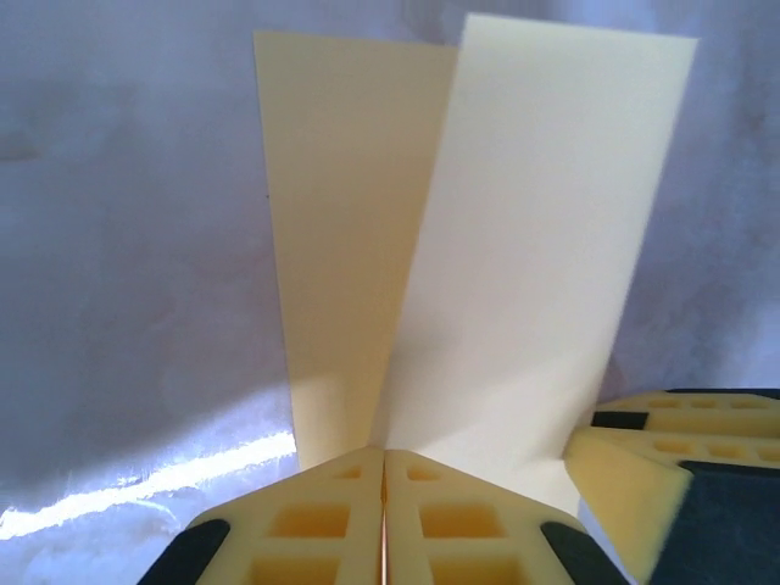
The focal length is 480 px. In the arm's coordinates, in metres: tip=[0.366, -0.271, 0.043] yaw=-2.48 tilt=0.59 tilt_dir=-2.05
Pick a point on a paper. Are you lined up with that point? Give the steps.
Paper: pixel (489, 277)
Where the gripper would land: (325, 414)
Error right in the image: about 0.048 m
Error up in the image: about 0.031 m
Image right, in the arm's axes = (cos(yaw), sin(yaw)) = (cos(-2.48), sin(-2.48)) = (-0.789, -0.614)
Image up, in the arm's axes = (-sin(yaw), cos(yaw)) = (0.614, -0.789)
Move = error right * image right + error up * image up = 0.048 * (-0.789, -0.614) + 0.031 * (0.614, -0.789) = (-0.019, -0.054) m
Goal = tip + move = (0.366, -0.271) + (-0.019, -0.054) = (0.347, -0.325) m
Length of the move = sqrt((-0.019)^2 + (-0.054)^2) = 0.057 m
Lined up (within 0.02 m)? 0.057 >= 0.02, so no
